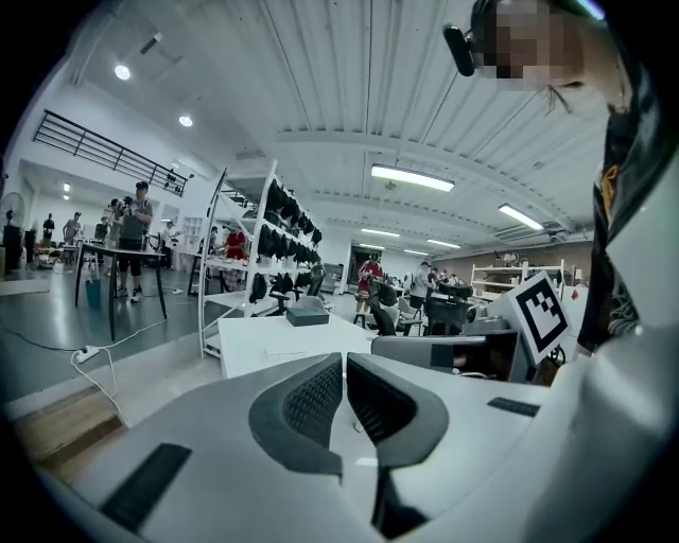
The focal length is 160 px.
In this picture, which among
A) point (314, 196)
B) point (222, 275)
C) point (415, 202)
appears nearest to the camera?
point (222, 275)

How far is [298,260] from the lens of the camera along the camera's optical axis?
230.6cm

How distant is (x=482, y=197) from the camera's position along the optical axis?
2374 millimetres

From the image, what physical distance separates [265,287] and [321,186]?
2.991m

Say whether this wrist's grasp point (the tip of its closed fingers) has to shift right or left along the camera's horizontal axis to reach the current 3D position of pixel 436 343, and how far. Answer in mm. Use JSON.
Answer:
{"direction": "right", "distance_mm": 69}

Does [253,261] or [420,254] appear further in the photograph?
[420,254]

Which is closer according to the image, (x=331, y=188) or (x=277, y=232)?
(x=277, y=232)

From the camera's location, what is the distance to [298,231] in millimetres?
2567

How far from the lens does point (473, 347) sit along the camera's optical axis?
0.104m

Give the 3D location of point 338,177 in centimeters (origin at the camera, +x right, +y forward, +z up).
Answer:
(-9.0, 297.4, 194.6)

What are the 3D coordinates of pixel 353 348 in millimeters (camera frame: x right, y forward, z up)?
(52, 755, -375)

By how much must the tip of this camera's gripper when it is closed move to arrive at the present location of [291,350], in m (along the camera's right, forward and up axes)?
(-0.234, 0.528, -0.282)

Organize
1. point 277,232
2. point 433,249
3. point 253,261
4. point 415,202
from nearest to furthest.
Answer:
point 253,261 < point 277,232 < point 415,202 < point 433,249

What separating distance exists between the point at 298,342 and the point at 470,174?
2811 mm

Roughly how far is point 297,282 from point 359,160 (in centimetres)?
224.0

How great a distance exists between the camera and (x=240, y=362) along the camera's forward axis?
470 millimetres

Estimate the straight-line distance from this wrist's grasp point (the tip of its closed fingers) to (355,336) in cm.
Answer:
85.9

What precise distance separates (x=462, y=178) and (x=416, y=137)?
115.8 cm

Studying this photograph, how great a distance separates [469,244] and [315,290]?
4.901 metres

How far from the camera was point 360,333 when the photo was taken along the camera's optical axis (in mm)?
962

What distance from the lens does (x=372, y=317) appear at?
6.618 ft

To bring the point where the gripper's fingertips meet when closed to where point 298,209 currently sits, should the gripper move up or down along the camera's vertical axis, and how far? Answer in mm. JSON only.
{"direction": "up", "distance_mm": 855}

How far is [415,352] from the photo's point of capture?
121mm

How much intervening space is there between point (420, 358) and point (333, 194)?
420.7cm

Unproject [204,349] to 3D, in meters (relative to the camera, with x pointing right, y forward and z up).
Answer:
(-1.457, 1.275, -0.801)

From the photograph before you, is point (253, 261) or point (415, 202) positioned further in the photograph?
point (415, 202)

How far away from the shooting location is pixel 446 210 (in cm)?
338.5
